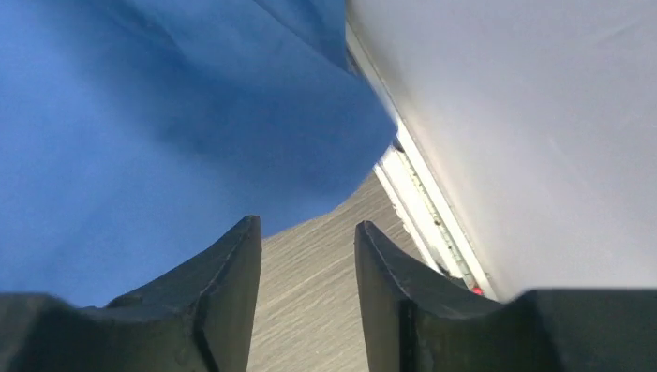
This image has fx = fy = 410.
is the camera less than 10 centimeters away from the cloth located at (110, 110) No
Could you work out the distance between the cloth located at (110, 110) and the surface at (338, 312)? [cm] Looks like 20.7 centimeters.
Along the viewing direction, how far away is the surface at (388, 355)? [cm] Estimated at 8.3 centimeters.
Give me the range from the camera to the surface at (338, 312). [cm] I'd say 30.6 centimeters.
If I'm looking through this camera, how far away is the surface at (573, 70)? [cm] Maybe 12.3 centimeters.
what's the real distance the surface at (143, 243) to the surface at (472, 197)
[cm] Straight line: 20.7 centimeters.
